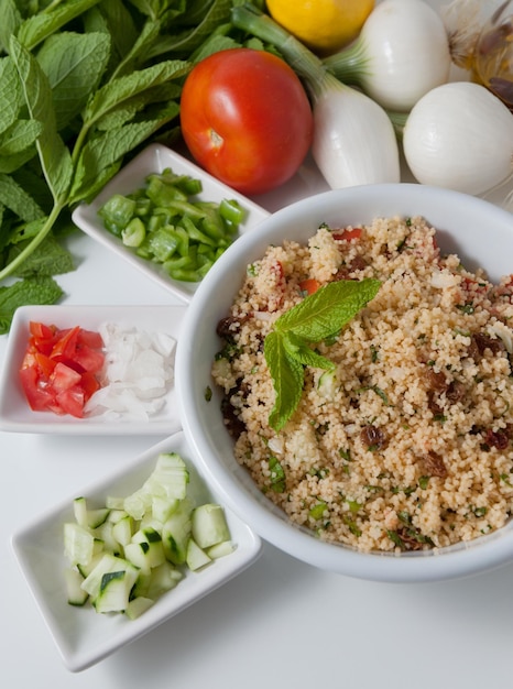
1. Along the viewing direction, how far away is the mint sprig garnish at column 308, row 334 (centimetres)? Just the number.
58.1
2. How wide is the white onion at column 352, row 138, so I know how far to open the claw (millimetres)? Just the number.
49
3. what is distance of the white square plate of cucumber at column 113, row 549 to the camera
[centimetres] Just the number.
61.8
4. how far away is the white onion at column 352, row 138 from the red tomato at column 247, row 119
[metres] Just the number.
0.063
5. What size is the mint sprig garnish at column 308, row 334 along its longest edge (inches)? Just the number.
3.0
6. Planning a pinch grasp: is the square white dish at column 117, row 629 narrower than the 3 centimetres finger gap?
No
